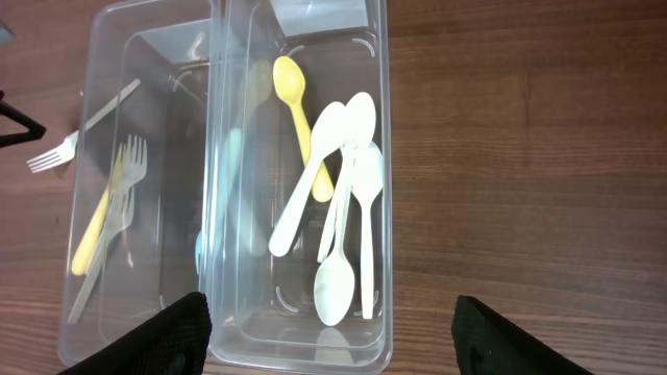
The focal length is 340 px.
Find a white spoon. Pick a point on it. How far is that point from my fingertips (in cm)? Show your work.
Where the fingertips would meet: at (329, 310), depth: about 9.5 cm
White spoon: at (327, 136), depth: about 32.4 cm
Forward = object depth - fingertip depth = 32.4 - 9.5 = 22.9 cm
Right of the fingertips: about -0.2 cm
Down from the fingertips: about -8.2 cm
Straight-line distance = sqrt(forward^2 + right^2 + down^2) = sqrt(22.9^2 + (-0.2)^2 + (-8.2)^2) = 24.3 cm
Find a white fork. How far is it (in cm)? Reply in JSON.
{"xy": [56, 156], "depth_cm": 42.5}
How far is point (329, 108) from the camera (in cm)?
32.7
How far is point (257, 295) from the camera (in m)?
0.335
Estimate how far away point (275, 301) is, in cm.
33.1
